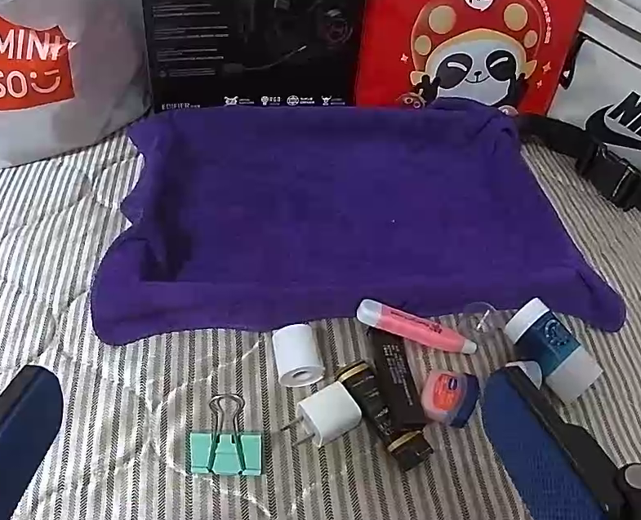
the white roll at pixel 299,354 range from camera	0.302 m
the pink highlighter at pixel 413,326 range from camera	0.331 m
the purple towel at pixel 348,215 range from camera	0.413 m
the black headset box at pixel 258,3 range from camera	0.410 m
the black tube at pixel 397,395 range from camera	0.297 m
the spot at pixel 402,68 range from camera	0.461 m
